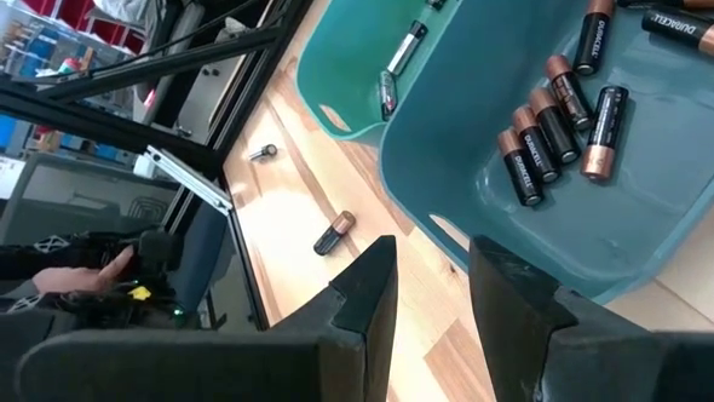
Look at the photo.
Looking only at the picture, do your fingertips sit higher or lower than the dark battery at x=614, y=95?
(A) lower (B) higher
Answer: (A) lower
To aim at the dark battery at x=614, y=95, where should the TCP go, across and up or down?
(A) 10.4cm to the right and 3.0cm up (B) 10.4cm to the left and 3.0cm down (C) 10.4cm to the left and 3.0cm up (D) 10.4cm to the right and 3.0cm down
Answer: (A) 10.4cm to the right and 3.0cm up
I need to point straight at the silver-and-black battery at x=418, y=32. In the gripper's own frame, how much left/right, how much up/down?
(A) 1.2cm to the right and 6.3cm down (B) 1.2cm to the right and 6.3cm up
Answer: (B) 1.2cm to the right and 6.3cm up
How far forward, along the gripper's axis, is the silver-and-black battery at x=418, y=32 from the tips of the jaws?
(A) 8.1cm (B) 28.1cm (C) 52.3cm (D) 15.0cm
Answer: (B) 28.1cm
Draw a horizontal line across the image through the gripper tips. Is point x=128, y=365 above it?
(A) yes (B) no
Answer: (B) no
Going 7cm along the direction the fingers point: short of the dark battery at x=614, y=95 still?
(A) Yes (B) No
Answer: (A) Yes
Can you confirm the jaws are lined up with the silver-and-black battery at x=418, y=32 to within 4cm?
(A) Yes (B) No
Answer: (B) No
